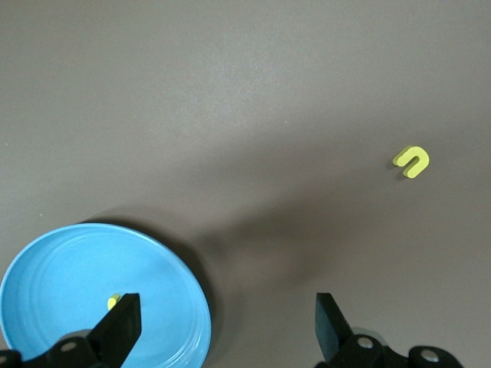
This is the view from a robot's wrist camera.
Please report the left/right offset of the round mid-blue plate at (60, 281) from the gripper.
17.4 centimetres left.
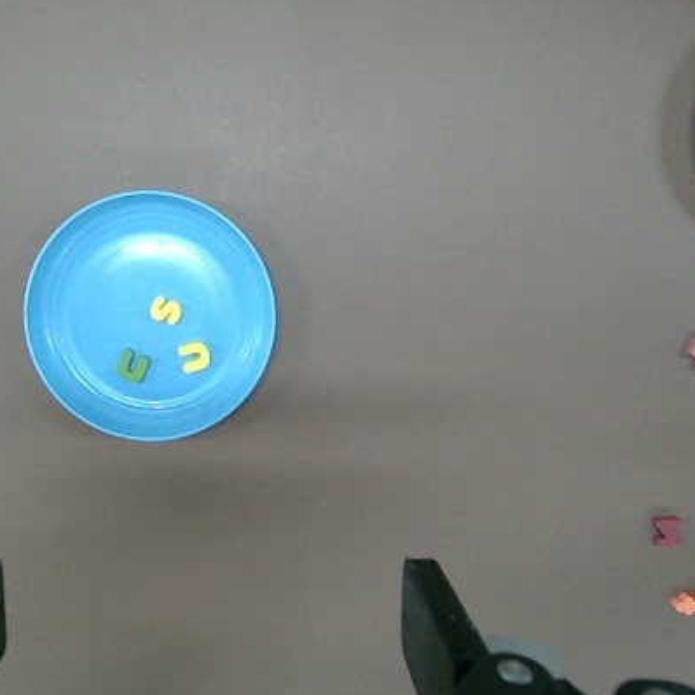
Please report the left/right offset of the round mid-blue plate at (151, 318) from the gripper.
6.9 centimetres left.
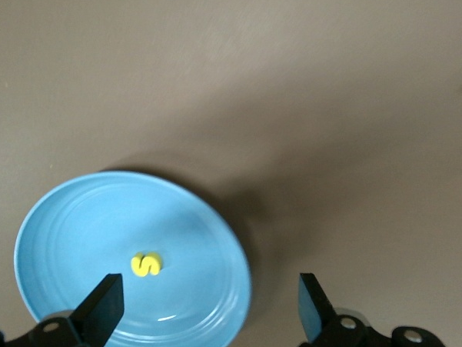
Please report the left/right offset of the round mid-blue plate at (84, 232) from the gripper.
11.7 centimetres left.
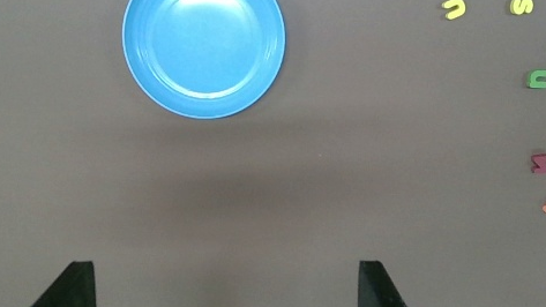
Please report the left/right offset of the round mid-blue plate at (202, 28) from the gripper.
5.8 centimetres left.
